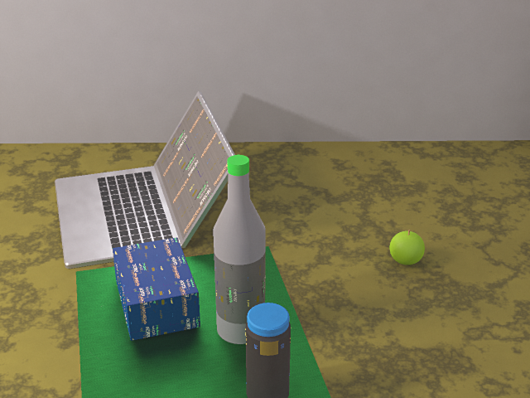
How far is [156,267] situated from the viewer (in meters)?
1.26

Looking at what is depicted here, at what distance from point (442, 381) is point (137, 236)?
605 millimetres

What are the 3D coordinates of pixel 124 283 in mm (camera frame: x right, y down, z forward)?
(-218, 132, 1227)

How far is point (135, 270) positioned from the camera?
49.48 inches

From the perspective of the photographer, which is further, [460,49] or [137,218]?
[460,49]

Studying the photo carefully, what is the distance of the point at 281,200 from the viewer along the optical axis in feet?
5.17

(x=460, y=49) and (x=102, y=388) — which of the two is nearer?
(x=102, y=388)

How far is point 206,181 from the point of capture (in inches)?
56.15

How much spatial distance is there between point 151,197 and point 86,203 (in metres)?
0.12

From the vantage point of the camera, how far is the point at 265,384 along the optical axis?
1.07 meters

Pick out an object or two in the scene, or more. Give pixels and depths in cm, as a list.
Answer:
- jar (267, 351): 104.1 cm
- bottle (238, 255): 112.8 cm

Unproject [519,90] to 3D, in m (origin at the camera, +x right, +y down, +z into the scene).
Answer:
(0.561, -0.238, 1.738)

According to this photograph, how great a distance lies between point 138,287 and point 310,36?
715mm

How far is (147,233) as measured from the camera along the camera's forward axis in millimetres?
1451

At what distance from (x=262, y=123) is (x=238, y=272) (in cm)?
68.4

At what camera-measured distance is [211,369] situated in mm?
1167

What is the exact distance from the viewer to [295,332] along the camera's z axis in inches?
48.76
